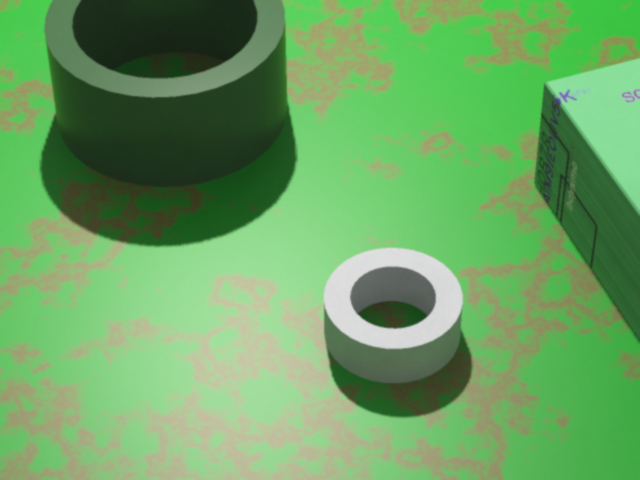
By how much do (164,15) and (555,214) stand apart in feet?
0.64

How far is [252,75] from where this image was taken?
2.431 ft

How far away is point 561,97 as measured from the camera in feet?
2.35

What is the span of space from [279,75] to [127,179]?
75mm

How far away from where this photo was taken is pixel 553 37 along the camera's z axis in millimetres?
829

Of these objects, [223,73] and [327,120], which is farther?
[327,120]

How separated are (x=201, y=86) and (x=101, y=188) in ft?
0.21

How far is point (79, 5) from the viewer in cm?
77.2

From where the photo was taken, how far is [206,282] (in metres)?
0.72

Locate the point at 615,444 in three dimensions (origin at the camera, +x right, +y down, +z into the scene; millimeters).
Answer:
(105, 73, 664)

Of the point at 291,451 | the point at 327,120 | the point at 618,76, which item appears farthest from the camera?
the point at 327,120

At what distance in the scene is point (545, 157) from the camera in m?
0.74

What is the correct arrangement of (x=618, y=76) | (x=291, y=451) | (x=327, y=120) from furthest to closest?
(x=327, y=120) > (x=618, y=76) > (x=291, y=451)

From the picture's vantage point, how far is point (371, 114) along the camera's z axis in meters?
0.79

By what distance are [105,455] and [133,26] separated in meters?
0.22

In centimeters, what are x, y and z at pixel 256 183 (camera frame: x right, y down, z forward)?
(-2.6, -2.3, 76.3)

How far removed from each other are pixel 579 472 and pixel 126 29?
0.948 ft

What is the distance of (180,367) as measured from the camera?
69.2 cm

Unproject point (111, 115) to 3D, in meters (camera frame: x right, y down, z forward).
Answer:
(-0.083, -0.049, 0.740)

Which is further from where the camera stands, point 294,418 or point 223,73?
point 223,73

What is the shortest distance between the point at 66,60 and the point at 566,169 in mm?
203

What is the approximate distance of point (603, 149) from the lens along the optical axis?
0.69 m
